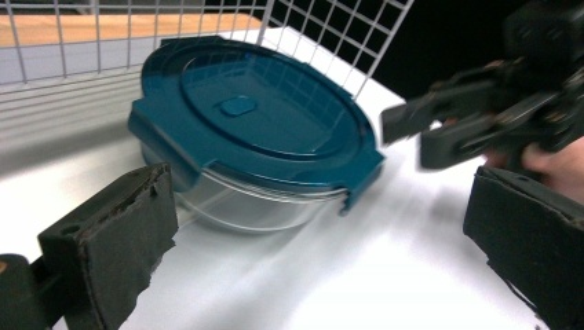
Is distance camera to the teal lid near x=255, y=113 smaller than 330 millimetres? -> yes
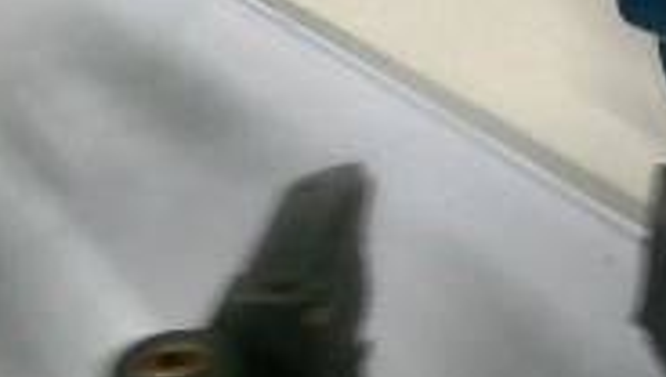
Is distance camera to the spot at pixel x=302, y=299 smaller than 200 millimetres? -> yes
